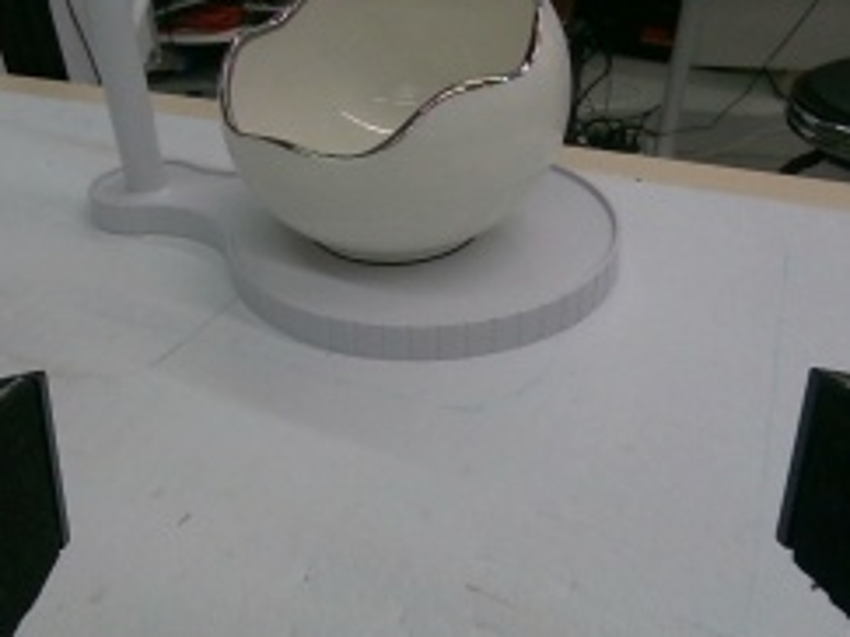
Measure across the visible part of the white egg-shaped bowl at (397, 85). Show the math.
Physical span ~ 12.5 cm
Edges: (226, 118), (568, 98)
Span in pixels = sqrt((568 - 226)**2 + (118 - 98)**2) = 343 px
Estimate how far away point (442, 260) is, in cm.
30.1
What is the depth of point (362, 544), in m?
0.211
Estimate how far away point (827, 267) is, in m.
0.306
